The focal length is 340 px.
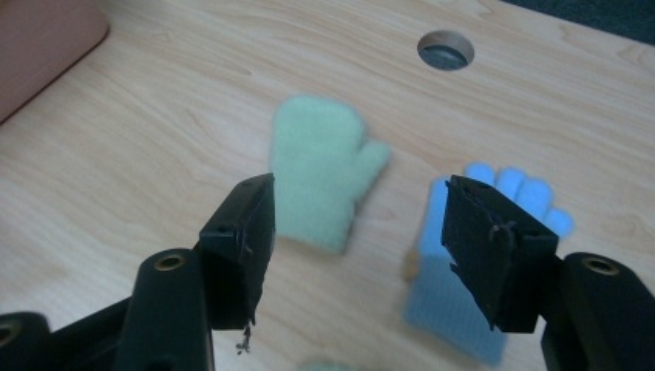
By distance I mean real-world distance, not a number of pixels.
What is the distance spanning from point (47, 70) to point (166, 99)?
0.352ft

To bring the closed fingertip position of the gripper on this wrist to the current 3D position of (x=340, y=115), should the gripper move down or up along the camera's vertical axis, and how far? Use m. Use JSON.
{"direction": "up", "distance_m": 0.056}

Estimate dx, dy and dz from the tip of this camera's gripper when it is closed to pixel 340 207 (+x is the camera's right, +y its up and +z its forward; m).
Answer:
(0.000, -0.008, 0.102)

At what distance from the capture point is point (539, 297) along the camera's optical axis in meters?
0.072

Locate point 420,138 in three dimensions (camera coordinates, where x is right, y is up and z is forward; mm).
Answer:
(72, 36, 258)

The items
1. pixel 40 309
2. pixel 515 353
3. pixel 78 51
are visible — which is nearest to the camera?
pixel 515 353

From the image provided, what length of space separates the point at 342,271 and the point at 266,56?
0.201 meters

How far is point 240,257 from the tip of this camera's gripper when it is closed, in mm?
50

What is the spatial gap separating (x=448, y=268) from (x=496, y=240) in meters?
0.139

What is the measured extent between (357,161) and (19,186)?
25.6 centimetres

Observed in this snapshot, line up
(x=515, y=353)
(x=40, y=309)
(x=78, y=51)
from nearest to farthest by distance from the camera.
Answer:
(x=515, y=353), (x=40, y=309), (x=78, y=51)

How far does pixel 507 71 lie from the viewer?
0.928 feet

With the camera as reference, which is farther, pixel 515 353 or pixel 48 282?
pixel 48 282

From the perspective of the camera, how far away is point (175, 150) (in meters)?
0.262

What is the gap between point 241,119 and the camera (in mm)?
272

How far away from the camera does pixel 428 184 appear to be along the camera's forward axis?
241mm

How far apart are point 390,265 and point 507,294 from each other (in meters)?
0.148

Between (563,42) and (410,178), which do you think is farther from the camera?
(563,42)

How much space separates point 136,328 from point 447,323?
17.1cm

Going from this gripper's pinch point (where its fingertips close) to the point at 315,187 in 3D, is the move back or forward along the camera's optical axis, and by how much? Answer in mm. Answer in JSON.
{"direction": "forward", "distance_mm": 109}

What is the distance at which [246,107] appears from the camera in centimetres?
27.8

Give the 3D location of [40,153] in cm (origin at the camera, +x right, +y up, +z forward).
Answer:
(-22.7, 2.5, 26.5)

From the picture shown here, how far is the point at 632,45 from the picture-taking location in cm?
28.9

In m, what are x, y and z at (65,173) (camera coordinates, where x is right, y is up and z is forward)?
(-0.201, 0.009, 0.256)

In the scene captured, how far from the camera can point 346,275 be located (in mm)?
216

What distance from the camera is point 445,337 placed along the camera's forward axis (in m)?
0.183

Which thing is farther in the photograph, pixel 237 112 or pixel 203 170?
pixel 237 112
